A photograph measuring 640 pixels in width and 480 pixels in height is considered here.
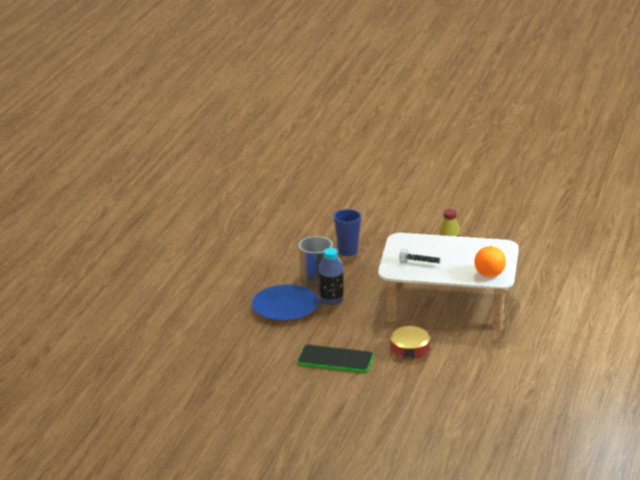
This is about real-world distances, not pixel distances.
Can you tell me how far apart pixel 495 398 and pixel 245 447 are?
1.742 ft

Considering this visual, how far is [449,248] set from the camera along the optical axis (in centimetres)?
357.8

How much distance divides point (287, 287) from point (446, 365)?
46.3cm

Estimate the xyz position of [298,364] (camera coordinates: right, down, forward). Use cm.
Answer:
(-4.6, 26.5, 338.8)

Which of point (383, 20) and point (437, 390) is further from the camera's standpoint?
point (383, 20)

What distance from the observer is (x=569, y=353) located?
340.9cm

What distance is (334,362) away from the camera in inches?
133.15

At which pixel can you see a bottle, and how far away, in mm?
[331, 278], 3564 mm

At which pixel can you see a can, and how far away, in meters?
[410,342], 3.395 meters

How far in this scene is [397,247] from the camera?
11.768 ft

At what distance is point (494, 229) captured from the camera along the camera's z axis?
12.758 feet

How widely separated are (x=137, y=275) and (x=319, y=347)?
54.2 cm

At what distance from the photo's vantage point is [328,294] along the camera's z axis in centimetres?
358.5

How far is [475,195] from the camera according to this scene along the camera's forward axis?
404.5 centimetres

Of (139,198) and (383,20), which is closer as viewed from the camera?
(139,198)

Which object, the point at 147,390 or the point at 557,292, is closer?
the point at 147,390

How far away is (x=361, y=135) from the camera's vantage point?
436.3 centimetres

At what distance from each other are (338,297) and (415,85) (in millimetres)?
1227

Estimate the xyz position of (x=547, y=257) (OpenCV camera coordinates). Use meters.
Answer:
(0.539, 0.041, 3.765)
